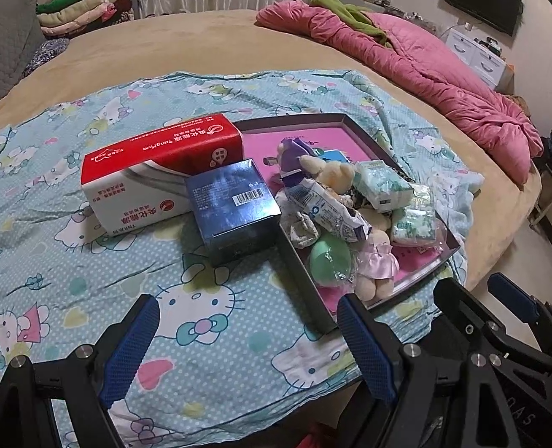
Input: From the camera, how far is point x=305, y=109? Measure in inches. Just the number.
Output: 18.9
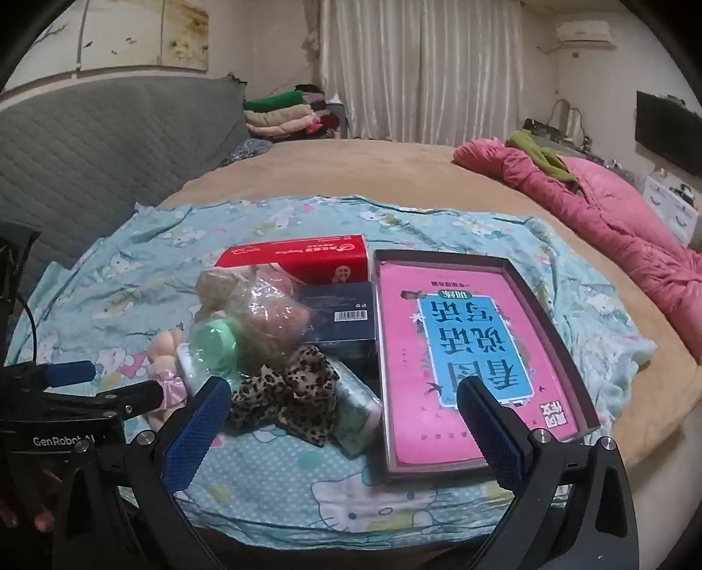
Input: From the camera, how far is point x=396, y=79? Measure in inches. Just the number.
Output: 78.2
